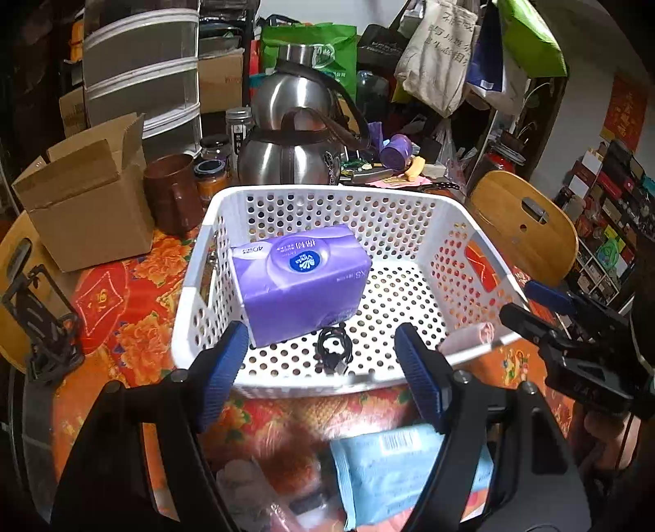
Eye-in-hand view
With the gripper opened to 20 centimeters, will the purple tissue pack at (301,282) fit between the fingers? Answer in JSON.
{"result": true}
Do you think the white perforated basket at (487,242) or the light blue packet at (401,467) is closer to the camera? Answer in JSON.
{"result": "light blue packet"}
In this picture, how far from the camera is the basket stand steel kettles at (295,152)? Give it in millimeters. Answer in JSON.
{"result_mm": 313}
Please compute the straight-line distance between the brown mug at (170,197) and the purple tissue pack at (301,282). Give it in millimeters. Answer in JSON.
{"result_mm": 254}
